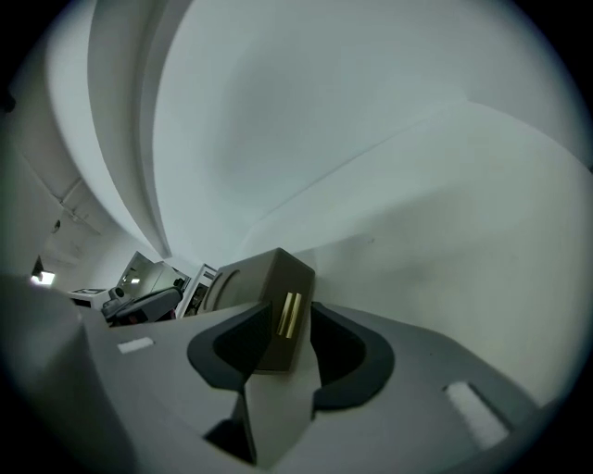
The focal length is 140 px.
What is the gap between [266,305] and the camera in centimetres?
9.2

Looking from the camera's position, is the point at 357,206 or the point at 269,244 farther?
the point at 269,244

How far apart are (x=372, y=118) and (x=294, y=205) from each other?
27.4 centimetres

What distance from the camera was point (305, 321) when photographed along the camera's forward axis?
0.134m

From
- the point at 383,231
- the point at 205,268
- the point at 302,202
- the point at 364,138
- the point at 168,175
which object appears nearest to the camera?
the point at 383,231

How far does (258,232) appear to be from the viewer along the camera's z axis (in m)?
0.490

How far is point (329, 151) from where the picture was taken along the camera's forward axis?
0.948 ft

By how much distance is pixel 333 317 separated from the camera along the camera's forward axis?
0.074m

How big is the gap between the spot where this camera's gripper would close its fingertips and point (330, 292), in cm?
6.6

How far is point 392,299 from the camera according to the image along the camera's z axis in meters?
0.098

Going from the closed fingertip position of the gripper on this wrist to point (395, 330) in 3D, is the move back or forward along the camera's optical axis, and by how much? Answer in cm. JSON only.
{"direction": "back", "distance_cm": 5.6}

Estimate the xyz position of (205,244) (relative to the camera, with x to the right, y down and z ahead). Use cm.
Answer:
(-74.6, 10.3, 108.4)

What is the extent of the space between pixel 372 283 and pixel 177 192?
0.858 metres

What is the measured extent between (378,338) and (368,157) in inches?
11.87

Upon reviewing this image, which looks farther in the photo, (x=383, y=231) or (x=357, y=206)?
(x=357, y=206)

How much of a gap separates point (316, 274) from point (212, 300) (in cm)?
15.7

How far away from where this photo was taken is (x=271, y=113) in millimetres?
251

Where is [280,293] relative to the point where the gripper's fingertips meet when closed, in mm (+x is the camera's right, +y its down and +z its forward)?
(-5, 6, 22)

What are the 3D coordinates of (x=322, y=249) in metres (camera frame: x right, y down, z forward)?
(0.044, 0.024, 0.199)

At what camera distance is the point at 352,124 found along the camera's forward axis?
228mm

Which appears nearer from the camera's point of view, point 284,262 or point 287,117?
point 284,262

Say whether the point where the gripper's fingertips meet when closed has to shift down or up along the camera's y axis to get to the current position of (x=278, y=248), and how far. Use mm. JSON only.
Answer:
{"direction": "up", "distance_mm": 36}

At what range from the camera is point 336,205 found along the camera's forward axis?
23.5cm

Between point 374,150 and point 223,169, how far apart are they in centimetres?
43.4

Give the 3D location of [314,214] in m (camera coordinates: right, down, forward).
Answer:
(0.044, -0.037, 0.274)

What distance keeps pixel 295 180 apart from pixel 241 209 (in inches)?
11.29

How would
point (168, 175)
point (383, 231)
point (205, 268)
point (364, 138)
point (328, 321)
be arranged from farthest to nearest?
1. point (205, 268)
2. point (168, 175)
3. point (364, 138)
4. point (383, 231)
5. point (328, 321)
